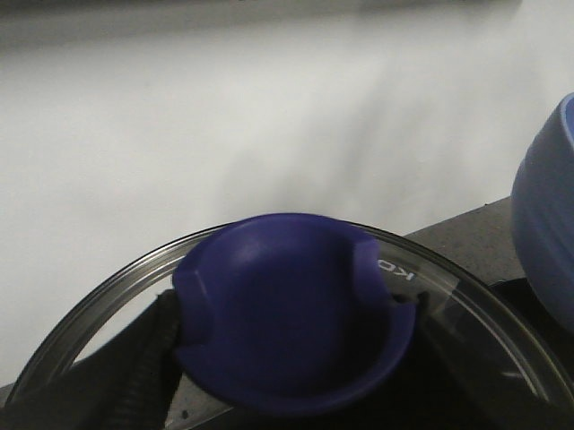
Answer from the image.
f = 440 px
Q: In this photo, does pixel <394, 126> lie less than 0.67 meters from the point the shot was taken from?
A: yep
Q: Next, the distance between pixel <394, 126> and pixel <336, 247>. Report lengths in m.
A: 0.334 meters
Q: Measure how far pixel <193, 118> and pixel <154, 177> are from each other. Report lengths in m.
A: 0.052 meters
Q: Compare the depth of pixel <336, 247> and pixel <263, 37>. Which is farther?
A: pixel <263, 37>
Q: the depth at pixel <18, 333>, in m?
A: 0.337 meters
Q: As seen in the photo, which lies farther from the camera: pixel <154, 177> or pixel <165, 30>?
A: pixel <154, 177>
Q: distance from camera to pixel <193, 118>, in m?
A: 0.315 meters
